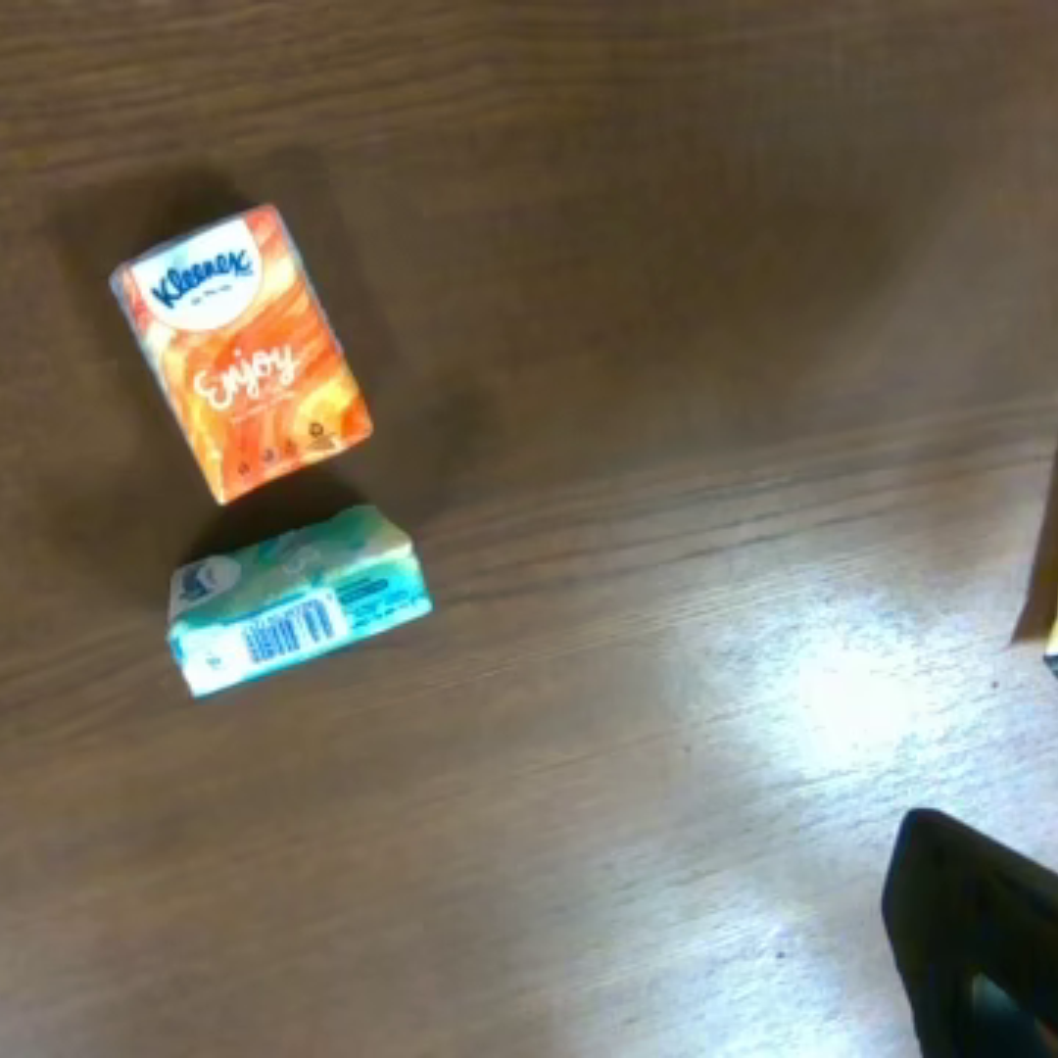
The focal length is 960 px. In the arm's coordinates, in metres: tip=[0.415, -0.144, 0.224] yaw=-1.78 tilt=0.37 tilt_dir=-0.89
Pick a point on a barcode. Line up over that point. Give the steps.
Barcode: at (295, 630)
Spot straight below the gripper: (257, 514)
Error right in the picture ≈ 0.006 m
Error up in the picture ≈ -0.025 m
Picture right, in the arm's axes = (cos(yaw), sin(yaw)) = (cos(-1.78), sin(-1.78)) = (-0.208, -0.978)
Picture up, in the arm's axes = (-sin(yaw), cos(yaw)) = (0.978, -0.208)
Move = error right · picture right + error up · picture up = 0.006 · (-0.208, -0.978) + (-0.025) · (0.978, -0.208) = (-0.026, -0.001) m
New position = tip + move = (0.415, -0.144) + (-0.026, -0.001) = (0.389, -0.145) m
Distance to move = √((-0.026)² + (-0.001)²) = 0.026 m
Already lined up (within 0.02 m)? 0.026 ≥ 0.02, so no
